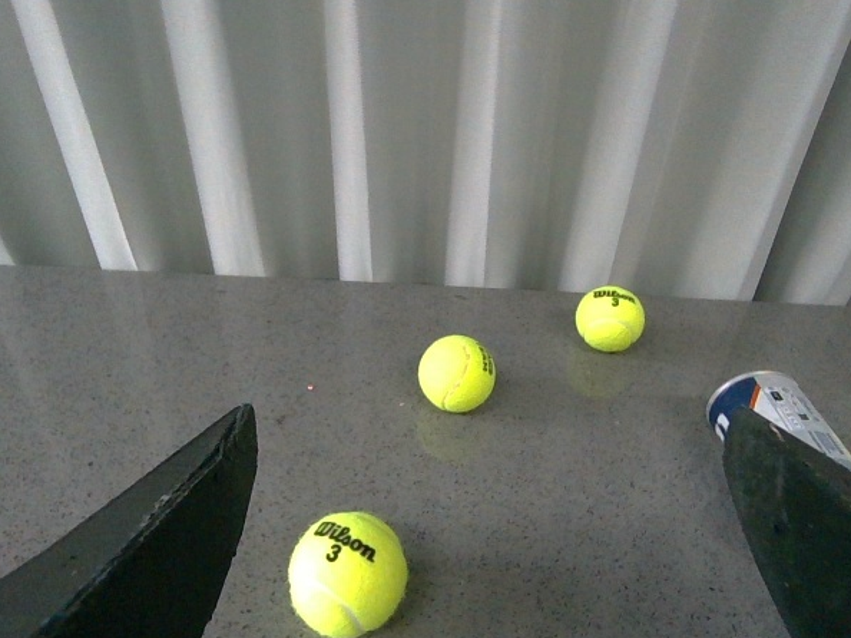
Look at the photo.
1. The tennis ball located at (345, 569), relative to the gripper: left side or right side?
From what I can see, left.
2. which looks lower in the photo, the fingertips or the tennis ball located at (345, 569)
The tennis ball located at (345, 569) is lower in the photo.
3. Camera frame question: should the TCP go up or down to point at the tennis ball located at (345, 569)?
Down, as the camera sees it.
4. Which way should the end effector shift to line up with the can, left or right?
The can? right.
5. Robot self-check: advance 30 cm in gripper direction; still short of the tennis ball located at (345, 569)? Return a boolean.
False
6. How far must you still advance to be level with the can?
Close to 26.4 cm.
